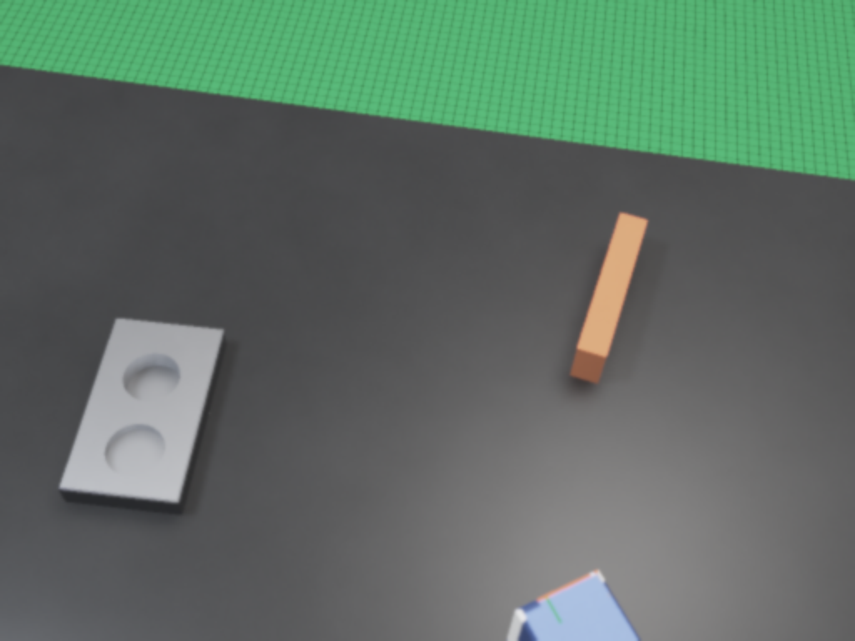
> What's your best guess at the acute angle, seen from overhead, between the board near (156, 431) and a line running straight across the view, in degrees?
84
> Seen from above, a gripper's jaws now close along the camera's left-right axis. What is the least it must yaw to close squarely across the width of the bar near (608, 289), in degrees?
16
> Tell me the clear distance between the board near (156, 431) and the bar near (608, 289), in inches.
4.7
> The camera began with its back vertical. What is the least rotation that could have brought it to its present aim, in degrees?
55
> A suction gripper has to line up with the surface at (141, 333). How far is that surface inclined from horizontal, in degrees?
0
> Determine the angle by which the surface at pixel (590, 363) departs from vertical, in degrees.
0
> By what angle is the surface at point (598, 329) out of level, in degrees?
0
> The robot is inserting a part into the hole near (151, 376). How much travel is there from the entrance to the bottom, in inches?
0.3
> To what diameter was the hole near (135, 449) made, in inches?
0.7
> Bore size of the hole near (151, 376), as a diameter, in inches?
0.7
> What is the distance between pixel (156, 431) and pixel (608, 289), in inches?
6.3
